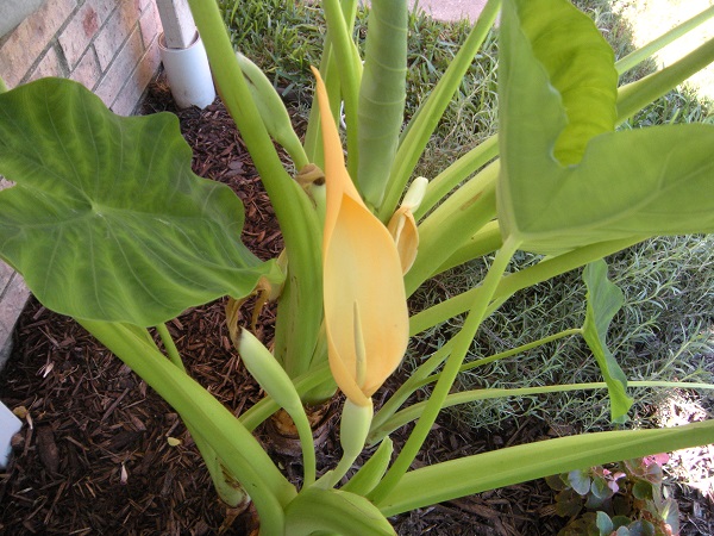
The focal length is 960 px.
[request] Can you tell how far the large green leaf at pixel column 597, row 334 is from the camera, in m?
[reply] 0.979 m.
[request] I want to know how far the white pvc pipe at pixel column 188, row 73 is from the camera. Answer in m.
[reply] 1.603 m.
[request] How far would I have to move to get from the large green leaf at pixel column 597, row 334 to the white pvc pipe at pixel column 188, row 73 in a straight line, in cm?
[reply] 90.6 cm.
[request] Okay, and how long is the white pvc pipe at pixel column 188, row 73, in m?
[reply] 0.141 m.
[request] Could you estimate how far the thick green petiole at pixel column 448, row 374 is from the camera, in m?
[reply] 0.820 m.
